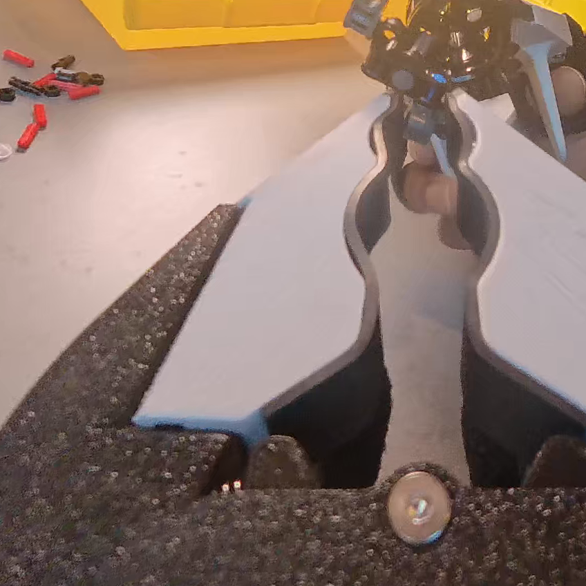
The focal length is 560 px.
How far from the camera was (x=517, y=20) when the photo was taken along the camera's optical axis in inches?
5.81

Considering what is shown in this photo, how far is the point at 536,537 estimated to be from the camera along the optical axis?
0.053m

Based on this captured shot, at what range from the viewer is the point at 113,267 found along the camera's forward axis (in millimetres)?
268

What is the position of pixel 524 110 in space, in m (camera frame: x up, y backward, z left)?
(0.084, -0.233, -0.108)

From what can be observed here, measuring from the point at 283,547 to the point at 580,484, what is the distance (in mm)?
29

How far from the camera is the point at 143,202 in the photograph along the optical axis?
0.963 ft

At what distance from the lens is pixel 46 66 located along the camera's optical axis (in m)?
0.347

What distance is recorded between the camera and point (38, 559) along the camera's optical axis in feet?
0.220

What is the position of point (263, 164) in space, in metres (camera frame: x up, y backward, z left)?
(0.077, -0.328, 0.014)

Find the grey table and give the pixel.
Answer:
(131, 210)

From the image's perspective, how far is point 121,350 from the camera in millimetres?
82

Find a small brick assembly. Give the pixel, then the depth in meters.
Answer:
(439,36), 0.131 meters

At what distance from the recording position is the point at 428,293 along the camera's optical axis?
289 mm
